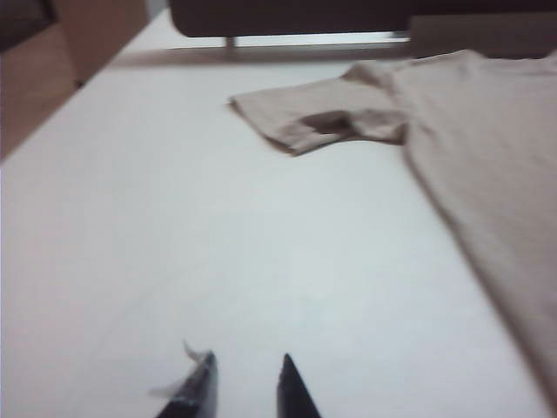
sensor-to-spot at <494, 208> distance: 33.4 cm
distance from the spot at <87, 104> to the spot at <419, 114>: 44.0 cm
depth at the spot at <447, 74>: 58.9 cm
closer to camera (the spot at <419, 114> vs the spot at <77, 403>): the spot at <77, 403>
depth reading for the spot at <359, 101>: 52.4 cm
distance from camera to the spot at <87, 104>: 54.5 cm
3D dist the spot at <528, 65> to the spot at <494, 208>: 39.5 cm
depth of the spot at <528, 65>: 60.1 cm
